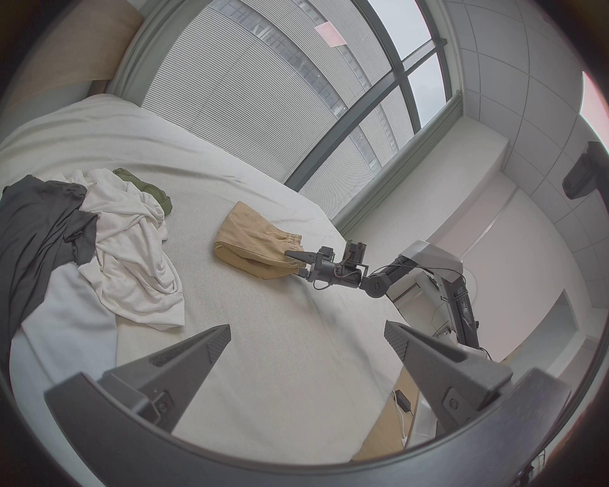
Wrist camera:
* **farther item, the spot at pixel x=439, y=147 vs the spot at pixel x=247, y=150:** the spot at pixel x=439, y=147
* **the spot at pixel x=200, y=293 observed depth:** 253 mm
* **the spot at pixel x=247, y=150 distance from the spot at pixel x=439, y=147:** 2319 mm
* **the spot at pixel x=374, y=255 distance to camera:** 1963 mm
